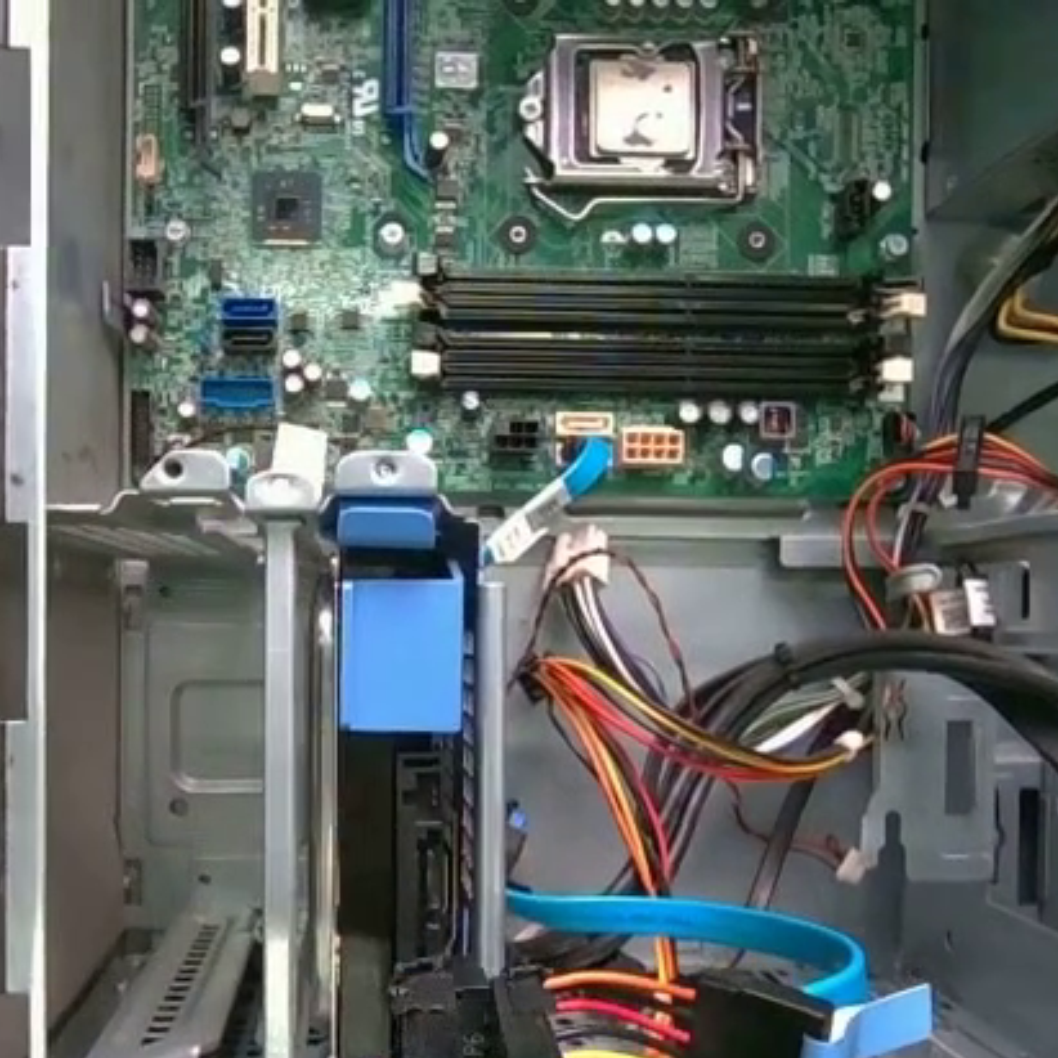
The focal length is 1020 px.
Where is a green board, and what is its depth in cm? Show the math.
Location: (840, 57)
Edge pixels: (158, 249), (902, 249)
Apparent size = 902 − 158 = 744 px
Actual size ≈ 23.4 cm
Distance from the camera = focal length × actual size / apparent size = 1020 × 23.4 / 744 = 32.1 cm
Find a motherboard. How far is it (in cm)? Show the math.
Location: (474, 232)
Edge pixels: (127, 250), (909, 250)
Apparent size = 909 − 127 = 782 px
Actual size ≈ 24.4 cm
Distance from the camera = focal length × actual size / apparent size = 1020 × 24.4 / 782 = 31.8 cm
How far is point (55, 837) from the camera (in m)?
0.25
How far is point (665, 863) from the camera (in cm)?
26.9
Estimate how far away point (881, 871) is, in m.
0.33
